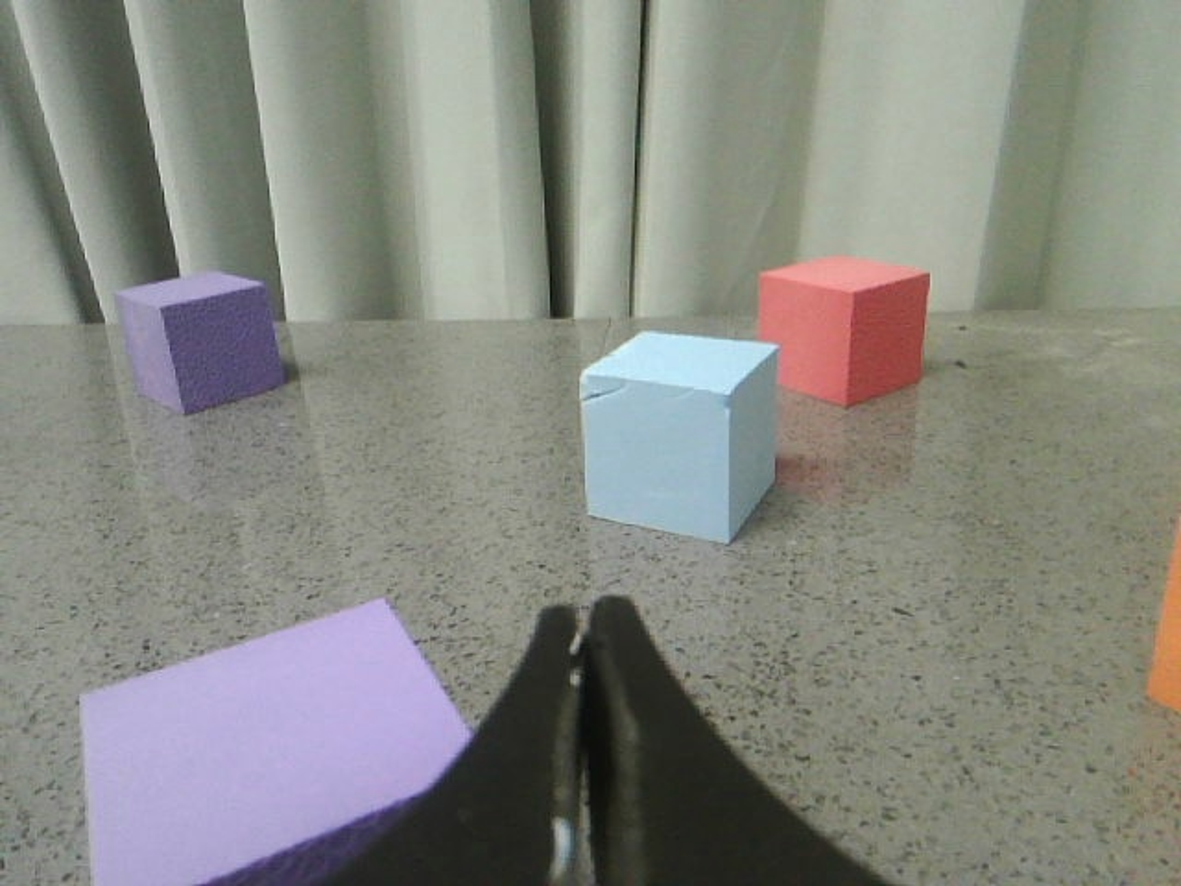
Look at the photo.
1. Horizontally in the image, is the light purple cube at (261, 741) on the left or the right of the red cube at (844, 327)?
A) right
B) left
B
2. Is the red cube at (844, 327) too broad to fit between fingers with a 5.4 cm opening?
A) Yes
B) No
A
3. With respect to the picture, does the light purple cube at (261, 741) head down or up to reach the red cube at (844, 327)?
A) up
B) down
A
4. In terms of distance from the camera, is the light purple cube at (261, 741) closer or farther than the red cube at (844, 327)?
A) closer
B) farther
A
